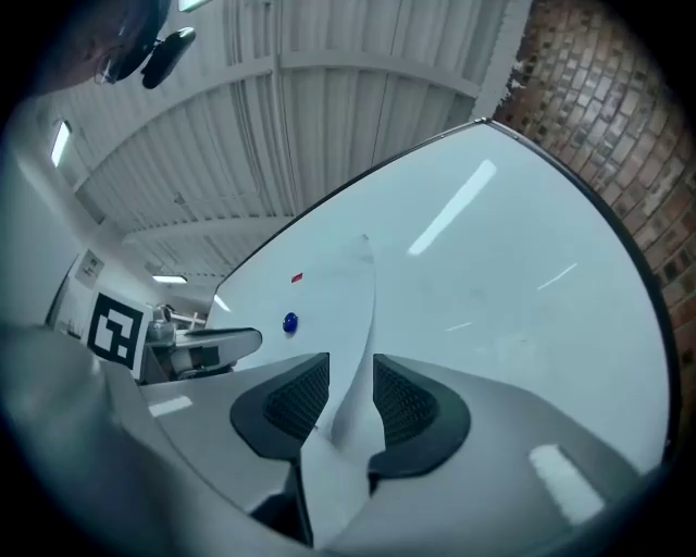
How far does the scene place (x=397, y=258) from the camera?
0.171 meters

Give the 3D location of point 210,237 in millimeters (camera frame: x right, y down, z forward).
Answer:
(-2163, -598, 2100)

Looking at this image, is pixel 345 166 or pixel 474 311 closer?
pixel 474 311

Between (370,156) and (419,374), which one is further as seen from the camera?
(370,156)

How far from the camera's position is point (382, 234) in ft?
0.651

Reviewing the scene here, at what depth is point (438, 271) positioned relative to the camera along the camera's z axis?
0.461 ft

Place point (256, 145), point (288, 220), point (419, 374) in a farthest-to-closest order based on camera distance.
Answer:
1. point (288, 220)
2. point (256, 145)
3. point (419, 374)

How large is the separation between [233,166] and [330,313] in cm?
193.4

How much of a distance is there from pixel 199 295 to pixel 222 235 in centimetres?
223.8

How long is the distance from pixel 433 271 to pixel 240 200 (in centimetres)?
218.1

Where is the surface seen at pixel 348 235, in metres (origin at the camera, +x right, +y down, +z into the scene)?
(0.001, -0.059, 0.237)

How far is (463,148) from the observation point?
0.181m

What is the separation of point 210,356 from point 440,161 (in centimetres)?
37.8

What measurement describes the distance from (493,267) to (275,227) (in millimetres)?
2212

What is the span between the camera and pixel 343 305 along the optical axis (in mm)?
190

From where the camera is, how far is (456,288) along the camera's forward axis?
12.5cm

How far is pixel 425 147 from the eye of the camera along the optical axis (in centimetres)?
23.2

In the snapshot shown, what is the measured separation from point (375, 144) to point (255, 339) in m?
1.605

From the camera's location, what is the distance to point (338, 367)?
0.156 metres

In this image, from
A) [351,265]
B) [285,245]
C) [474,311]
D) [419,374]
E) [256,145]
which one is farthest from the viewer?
[256,145]

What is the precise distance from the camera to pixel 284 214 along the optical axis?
6.050ft

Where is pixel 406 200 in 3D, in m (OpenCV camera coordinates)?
(0.079, -0.102, 0.204)

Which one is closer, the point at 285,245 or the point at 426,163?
the point at 426,163
